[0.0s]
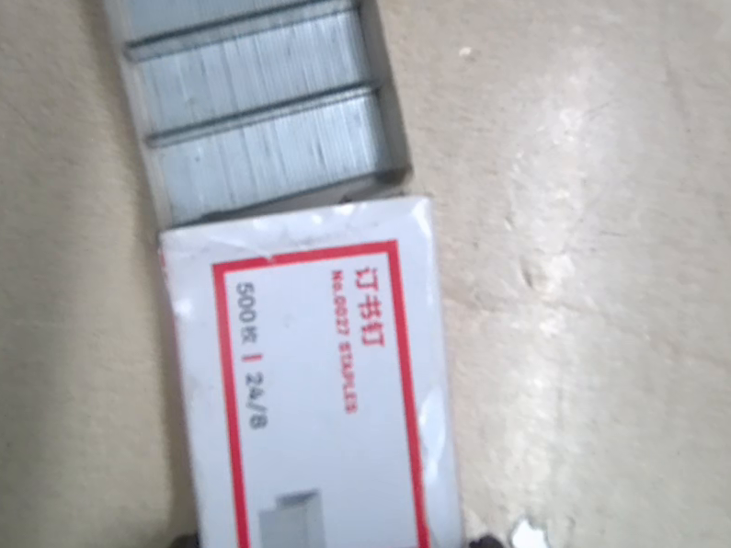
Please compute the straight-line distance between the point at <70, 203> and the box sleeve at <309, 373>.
46 mm
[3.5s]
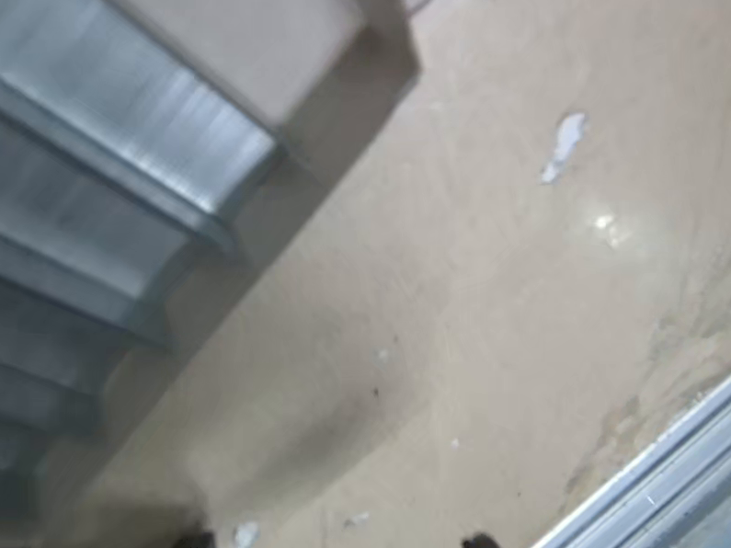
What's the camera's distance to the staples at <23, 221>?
61 mm
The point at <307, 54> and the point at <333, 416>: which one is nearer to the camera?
The point at <307, 54>
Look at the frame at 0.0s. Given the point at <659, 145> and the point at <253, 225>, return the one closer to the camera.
The point at <253, 225>
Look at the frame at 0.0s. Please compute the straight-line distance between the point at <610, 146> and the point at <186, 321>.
73 mm
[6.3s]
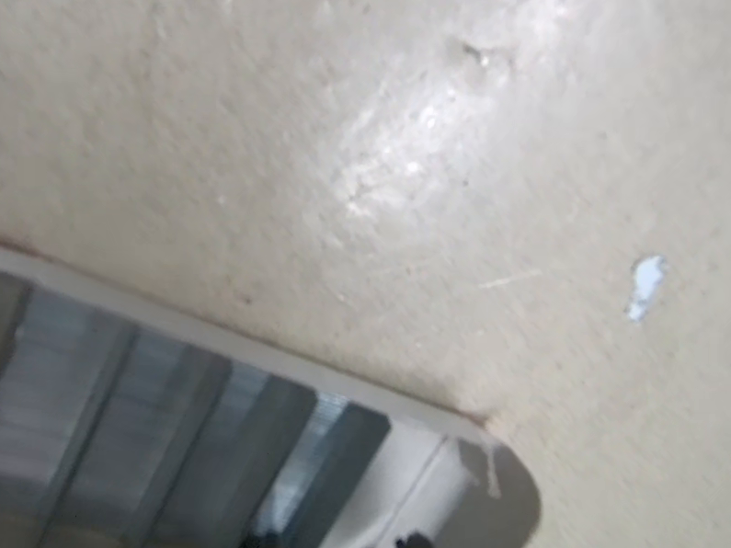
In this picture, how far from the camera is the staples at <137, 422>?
88 mm
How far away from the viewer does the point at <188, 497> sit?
97 mm
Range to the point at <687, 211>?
100 mm
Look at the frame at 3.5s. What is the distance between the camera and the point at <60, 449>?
78 mm
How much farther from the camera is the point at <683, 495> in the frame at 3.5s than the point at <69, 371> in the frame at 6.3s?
123 mm
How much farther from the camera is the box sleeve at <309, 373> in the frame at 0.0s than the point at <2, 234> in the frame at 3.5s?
25 mm
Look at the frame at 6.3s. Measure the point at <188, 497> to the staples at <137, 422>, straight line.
16 mm
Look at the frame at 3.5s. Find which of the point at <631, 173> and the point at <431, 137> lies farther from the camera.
The point at <631, 173>
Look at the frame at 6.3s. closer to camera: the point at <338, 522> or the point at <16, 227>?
The point at <16, 227>
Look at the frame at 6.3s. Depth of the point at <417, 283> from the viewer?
92 mm
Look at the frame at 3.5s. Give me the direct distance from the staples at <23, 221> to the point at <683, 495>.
208 mm
